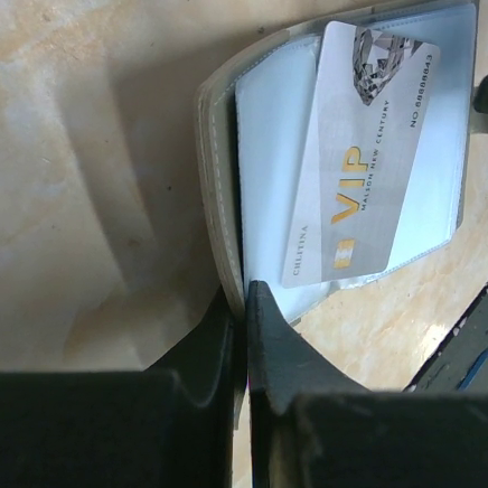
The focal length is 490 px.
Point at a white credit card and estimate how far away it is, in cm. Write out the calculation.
Pixel: (377, 65)
Endpoints: (330, 280), (384, 33)
Size in pixels = sqrt((384 - 330)^2 + (280 - 33)^2) = 253 px
True size: about 8.4 cm
Depth = focal length * true size / size in pixels = 490 * 8.4 / 253 = 16.3 cm
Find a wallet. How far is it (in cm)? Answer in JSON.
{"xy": [255, 95], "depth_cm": 12.5}
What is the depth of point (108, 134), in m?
0.113
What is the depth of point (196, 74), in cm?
12.5
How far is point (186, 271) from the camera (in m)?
0.142
